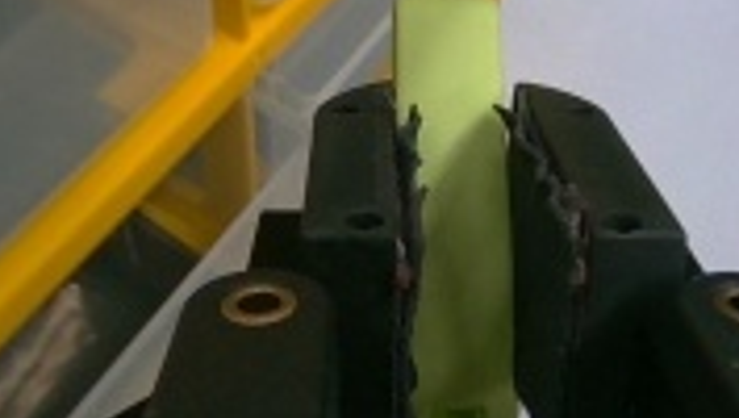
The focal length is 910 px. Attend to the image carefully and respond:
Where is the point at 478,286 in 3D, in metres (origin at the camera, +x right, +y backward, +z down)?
(0.012, -0.098, 0.008)

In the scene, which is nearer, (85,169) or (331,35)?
(85,169)

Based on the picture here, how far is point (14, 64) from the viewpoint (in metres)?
0.137

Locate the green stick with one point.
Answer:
(453,261)

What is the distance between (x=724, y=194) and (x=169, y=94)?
0.219m

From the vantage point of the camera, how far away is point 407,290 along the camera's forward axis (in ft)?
0.274

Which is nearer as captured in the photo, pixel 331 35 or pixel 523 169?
pixel 523 169

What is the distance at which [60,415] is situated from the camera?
0.258 metres

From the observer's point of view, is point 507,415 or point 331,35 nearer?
point 507,415

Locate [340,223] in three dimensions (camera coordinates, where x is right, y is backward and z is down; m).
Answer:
(-0.003, -0.080, 0.001)

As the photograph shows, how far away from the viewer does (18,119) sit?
0.474ft

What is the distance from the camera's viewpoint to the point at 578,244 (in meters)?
0.078

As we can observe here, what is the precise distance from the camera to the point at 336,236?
0.256 ft

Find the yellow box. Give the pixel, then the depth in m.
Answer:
[114,198], 0.172 m

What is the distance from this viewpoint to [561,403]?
81 millimetres

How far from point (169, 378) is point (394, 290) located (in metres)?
0.022

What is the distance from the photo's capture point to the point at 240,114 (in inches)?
8.21

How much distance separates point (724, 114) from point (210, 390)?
0.316 m
